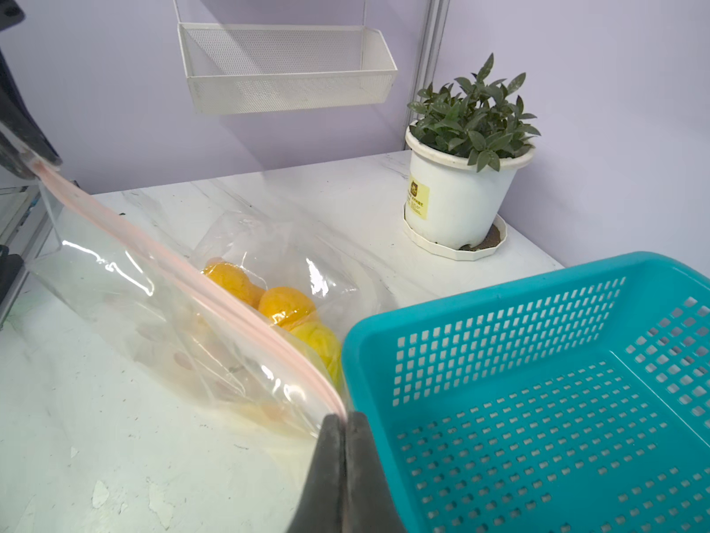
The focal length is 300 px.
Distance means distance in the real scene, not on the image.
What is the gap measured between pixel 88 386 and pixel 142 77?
479mm

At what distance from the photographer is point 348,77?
472 millimetres

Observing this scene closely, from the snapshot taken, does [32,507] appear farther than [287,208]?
No

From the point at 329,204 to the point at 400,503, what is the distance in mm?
453

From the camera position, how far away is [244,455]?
0.827 ft

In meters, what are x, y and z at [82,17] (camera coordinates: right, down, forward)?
(-0.414, -0.353, 0.426)

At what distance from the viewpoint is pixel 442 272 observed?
0.43 metres

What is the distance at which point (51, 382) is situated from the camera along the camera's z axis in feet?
0.92

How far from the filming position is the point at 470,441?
0.904 feet

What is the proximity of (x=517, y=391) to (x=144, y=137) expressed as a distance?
2.310 feet

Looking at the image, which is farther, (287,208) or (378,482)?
(287,208)

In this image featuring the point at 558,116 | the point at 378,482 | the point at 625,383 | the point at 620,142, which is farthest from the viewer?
the point at 558,116

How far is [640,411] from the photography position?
307 millimetres

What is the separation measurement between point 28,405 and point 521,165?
564 millimetres

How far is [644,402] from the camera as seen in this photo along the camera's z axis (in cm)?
31.4

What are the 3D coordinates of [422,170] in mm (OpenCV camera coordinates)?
(90, -122, 407)

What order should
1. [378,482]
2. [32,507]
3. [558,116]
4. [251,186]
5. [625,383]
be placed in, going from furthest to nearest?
[251,186], [558,116], [625,383], [32,507], [378,482]

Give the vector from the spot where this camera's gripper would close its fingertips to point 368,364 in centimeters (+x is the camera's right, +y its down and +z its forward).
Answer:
(1.3, 2.0, 13.2)

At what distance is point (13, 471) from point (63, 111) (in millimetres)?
521

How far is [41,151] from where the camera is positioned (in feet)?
0.50

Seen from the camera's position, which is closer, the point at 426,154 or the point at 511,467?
the point at 511,467

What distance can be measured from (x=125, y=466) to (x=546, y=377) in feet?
1.32

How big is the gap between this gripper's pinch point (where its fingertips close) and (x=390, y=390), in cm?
17.7

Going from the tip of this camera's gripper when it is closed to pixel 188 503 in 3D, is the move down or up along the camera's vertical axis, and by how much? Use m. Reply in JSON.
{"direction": "down", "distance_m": 0.120}

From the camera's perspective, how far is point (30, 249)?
1.325 ft

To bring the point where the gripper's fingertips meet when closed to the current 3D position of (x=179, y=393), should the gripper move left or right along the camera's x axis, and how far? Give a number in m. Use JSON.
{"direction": "left", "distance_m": 0.167}

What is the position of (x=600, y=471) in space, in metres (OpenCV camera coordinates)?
(0.209, 0.163, 0.269)
